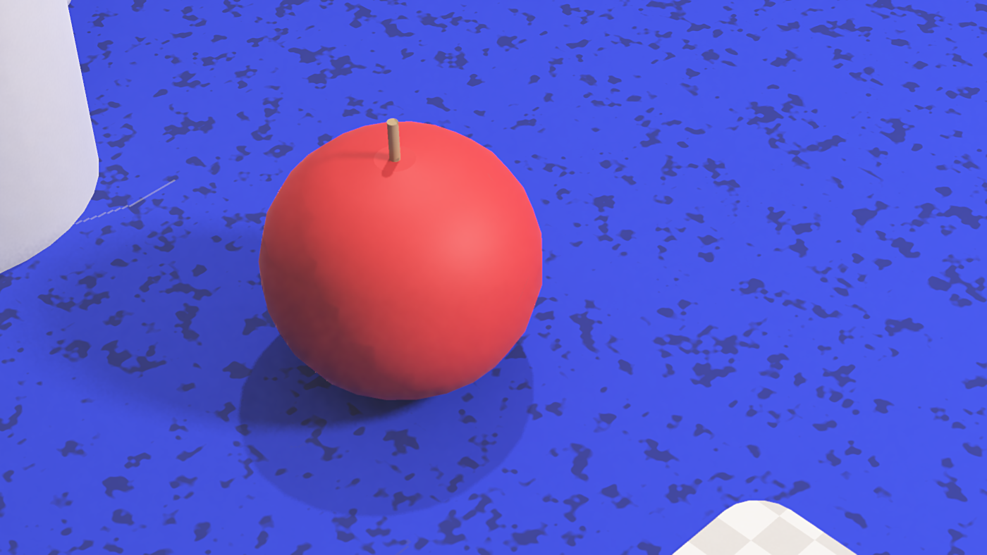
From where the picture was taken, the spot at pixel [85, 43] is about 55.4 centimeters away.
Comparing the spot at pixel [830, 15] with the spot at pixel [825, 349], the object at greater depth is the spot at pixel [830, 15].
From where the picture was taken, the spot at pixel [455, 153] is about 41.8 centimeters away.
The depth of the spot at pixel [5, 74] is 44.9 centimeters.
The spot at pixel [412, 372] sits 41.3 centimeters from the camera.
In camera coordinates, the spot at pixel [348, 298] has a depth of 40.4 centimeters.
